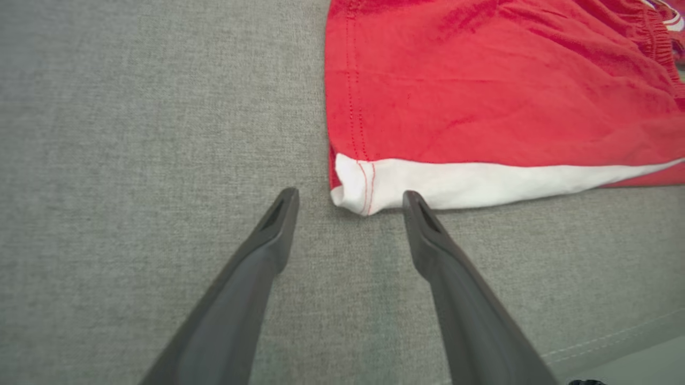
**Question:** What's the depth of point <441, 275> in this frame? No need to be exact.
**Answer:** 71 millimetres

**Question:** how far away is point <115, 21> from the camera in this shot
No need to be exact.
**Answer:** 121 millimetres

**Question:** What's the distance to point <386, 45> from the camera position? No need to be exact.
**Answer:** 147 millimetres

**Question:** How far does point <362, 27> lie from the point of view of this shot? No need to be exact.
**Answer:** 147 millimetres

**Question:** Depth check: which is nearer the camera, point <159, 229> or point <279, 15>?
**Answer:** point <159, 229>

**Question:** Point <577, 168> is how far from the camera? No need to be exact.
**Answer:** 145 millimetres

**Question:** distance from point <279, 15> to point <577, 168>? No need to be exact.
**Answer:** 192 millimetres

